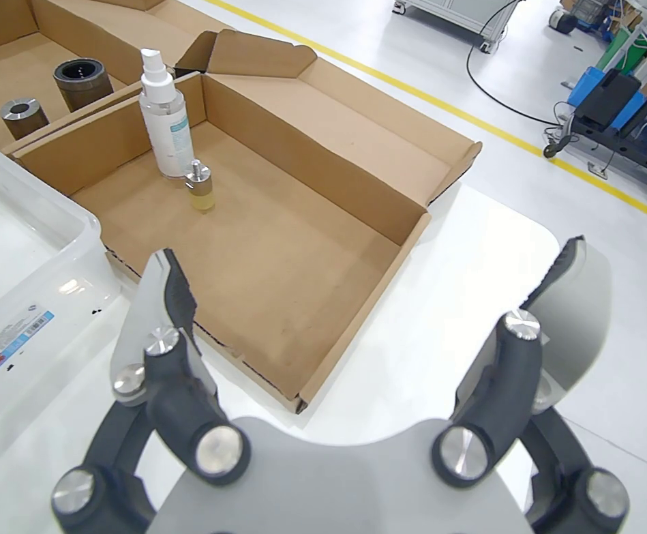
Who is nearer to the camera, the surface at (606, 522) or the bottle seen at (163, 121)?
surface at (606, 522)
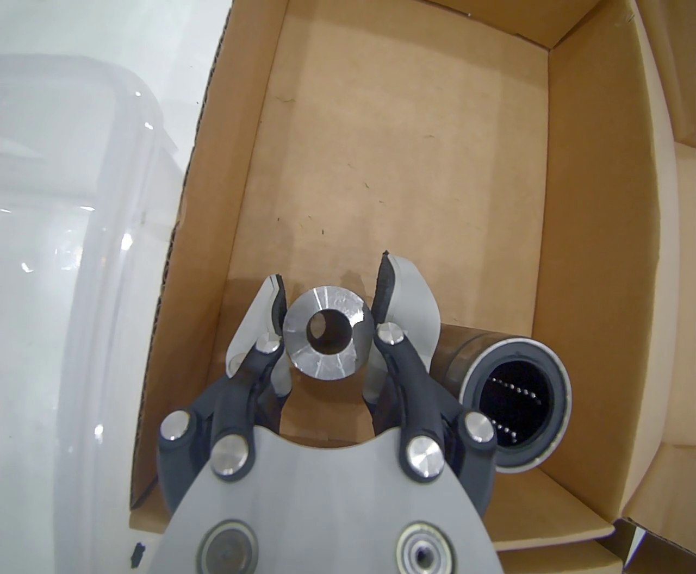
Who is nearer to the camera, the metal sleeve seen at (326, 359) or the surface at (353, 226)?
metal sleeve seen at (326, 359)
